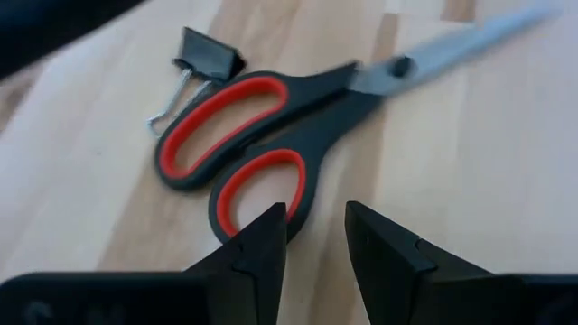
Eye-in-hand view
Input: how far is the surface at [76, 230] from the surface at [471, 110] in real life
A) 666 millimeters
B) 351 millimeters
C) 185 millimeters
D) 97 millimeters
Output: C
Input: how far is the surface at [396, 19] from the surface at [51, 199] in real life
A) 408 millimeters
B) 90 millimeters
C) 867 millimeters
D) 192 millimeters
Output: D
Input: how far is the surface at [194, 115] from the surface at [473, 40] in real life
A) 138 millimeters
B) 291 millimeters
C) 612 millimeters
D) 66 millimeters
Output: A
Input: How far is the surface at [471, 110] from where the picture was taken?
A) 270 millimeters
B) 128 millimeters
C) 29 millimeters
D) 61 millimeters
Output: B
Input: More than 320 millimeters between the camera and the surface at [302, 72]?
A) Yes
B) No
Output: B
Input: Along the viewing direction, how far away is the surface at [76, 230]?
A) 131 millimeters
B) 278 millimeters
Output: A
